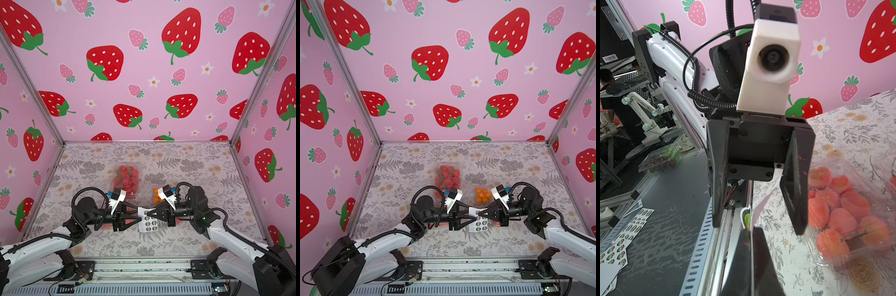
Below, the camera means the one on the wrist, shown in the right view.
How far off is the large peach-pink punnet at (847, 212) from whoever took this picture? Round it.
27 cm
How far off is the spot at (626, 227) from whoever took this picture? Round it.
56 cm
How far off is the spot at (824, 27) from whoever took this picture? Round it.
56 cm
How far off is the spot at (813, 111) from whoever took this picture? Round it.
71 cm
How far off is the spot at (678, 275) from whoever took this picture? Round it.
35 cm
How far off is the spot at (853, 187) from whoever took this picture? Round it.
32 cm
